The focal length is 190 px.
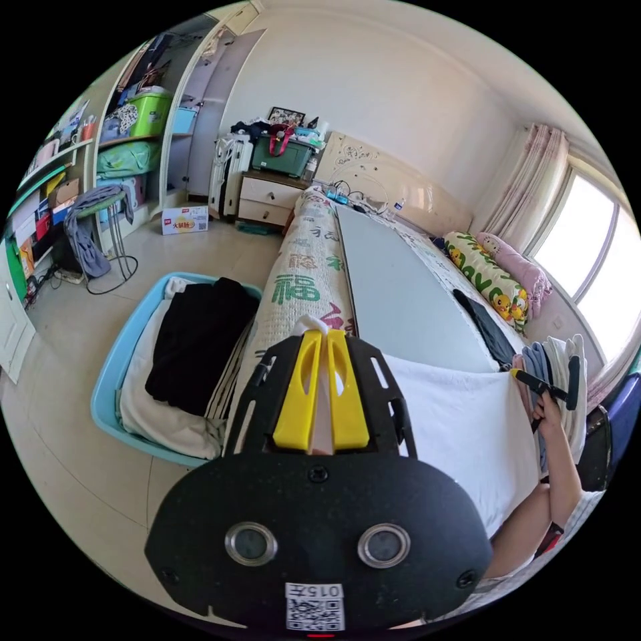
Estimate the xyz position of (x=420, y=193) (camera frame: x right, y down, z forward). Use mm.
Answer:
(1207, -1610, 1758)

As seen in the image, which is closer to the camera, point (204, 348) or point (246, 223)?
point (204, 348)

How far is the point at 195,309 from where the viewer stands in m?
0.494

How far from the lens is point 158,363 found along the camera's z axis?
356mm

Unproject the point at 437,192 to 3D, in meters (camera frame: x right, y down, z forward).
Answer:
(1.458, -1.680, 1.730)

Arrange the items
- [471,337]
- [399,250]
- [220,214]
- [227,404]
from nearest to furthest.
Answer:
[227,404] < [471,337] < [399,250] < [220,214]

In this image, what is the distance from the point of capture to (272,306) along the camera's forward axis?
1.169ft

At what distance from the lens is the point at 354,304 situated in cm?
39.7

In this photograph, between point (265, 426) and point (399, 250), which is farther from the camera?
point (399, 250)

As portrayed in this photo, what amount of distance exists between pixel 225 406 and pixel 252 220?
1666 mm

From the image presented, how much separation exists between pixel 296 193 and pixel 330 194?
0.958 ft

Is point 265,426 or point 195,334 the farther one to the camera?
point 195,334

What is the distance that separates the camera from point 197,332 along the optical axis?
43.9cm

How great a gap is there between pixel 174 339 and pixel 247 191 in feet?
4.957

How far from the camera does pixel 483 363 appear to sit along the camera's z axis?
1.356 feet

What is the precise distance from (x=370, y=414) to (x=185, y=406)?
0.498m

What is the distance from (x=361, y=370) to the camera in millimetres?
89

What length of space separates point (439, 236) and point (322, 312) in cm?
259.6

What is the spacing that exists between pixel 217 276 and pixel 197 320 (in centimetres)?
75.0

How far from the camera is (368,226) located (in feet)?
3.381

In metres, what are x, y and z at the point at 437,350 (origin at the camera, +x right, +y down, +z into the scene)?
(0.264, 0.057, 0.378)

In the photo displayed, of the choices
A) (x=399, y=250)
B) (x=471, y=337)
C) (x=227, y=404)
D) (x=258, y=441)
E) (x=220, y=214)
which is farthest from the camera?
(x=220, y=214)

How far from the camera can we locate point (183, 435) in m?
0.323
